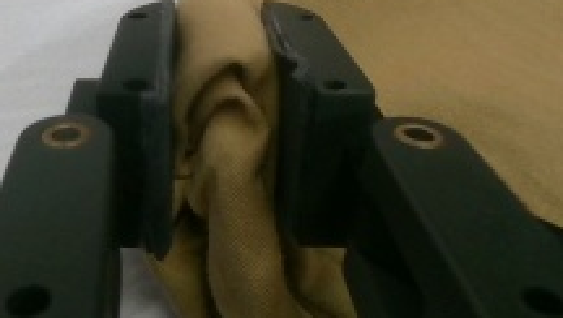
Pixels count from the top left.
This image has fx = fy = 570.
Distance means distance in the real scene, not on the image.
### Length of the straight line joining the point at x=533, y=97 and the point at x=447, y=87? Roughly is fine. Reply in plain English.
The Euclidean distance from the point at x=533, y=97 to the point at x=447, y=87 measures 2 cm.

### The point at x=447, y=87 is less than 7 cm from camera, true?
no

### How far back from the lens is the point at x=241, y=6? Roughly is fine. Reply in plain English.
In camera coordinates, the point at x=241, y=6 has a depth of 10 cm.

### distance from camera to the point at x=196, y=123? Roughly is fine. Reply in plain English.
The point at x=196, y=123 lies at roughly 9 cm from the camera.

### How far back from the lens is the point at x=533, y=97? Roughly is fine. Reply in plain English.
The camera is separated from the point at x=533, y=97 by 14 cm.

